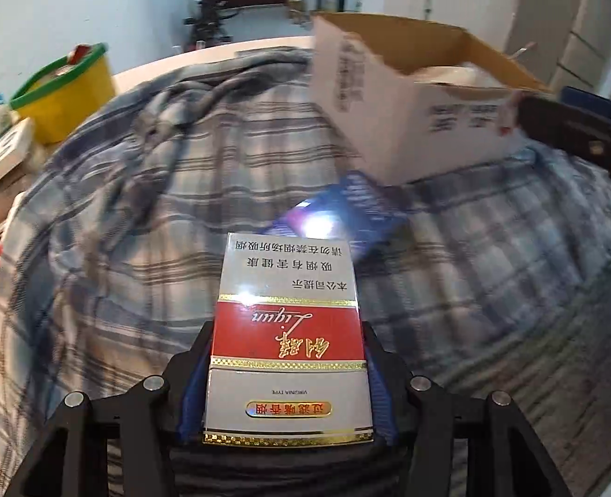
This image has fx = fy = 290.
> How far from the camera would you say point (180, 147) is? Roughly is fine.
I'd estimate 9 inches.
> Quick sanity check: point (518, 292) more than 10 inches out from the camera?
Nope
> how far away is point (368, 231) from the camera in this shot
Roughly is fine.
About 7 inches.
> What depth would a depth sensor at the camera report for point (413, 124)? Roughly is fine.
About 6 inches from the camera.
